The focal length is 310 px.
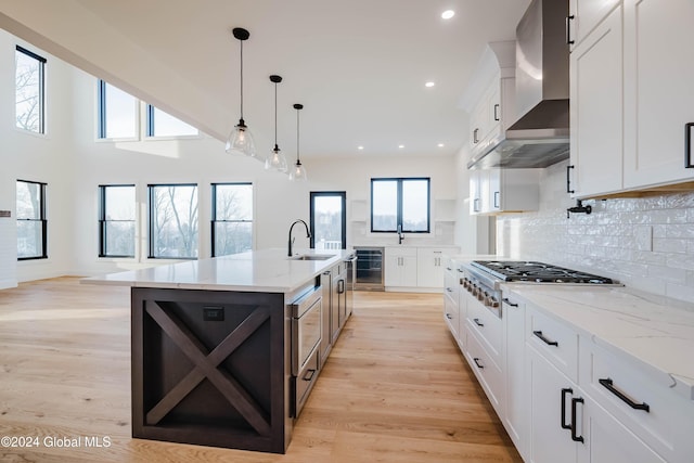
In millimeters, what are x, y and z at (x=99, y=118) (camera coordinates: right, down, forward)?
(-6060, -2758, 7605)

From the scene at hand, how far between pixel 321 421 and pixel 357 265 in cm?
424

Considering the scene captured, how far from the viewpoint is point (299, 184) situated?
22.6 feet

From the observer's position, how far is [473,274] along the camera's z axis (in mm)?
2404

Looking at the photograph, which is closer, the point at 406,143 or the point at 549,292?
the point at 549,292

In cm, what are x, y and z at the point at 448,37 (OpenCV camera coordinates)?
(80, -153, 245)

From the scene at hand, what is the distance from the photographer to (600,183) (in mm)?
1404

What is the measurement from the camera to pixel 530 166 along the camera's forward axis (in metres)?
2.79

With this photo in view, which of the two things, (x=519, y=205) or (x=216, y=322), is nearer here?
(x=216, y=322)

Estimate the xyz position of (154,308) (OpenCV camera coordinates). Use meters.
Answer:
(-1.11, 0.44, 1.80)

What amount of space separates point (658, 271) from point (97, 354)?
14.0 feet

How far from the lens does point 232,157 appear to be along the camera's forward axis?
701cm

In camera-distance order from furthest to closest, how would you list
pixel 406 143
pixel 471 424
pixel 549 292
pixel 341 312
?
1. pixel 406 143
2. pixel 341 312
3. pixel 471 424
4. pixel 549 292

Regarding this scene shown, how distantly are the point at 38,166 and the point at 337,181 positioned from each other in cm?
651

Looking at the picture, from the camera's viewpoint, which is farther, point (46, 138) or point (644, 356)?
point (46, 138)

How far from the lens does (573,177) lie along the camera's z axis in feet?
5.37

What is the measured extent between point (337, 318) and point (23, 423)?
2.37 meters

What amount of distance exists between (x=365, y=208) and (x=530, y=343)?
208 inches

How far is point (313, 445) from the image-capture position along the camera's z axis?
1764 mm

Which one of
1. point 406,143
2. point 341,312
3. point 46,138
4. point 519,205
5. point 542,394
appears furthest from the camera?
point 46,138

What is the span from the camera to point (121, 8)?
2160 millimetres

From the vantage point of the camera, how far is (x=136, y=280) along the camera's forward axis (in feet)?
5.75

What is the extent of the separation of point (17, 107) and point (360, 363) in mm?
8756
